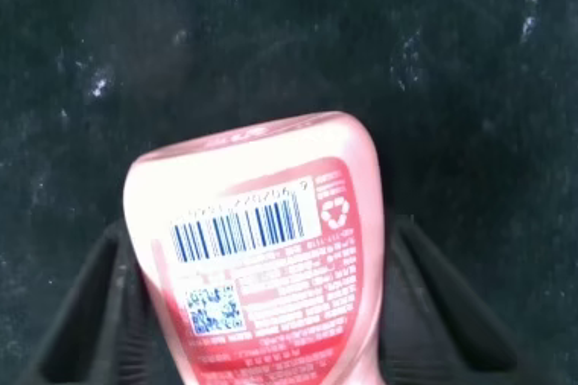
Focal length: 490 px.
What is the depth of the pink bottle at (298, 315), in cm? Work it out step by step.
Real span ~ 4.4 cm
Opposite edges: (167, 342), (381, 299)
Span in the image = sqrt((381 - 167)**2 + (342 - 299)**2) = 218 px
Distance = focal length * real span / span in the image = 490 * 4.4 / 218 = 9.9 cm
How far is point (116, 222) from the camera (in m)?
0.112
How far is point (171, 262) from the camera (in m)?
0.095
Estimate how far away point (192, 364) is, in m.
0.102
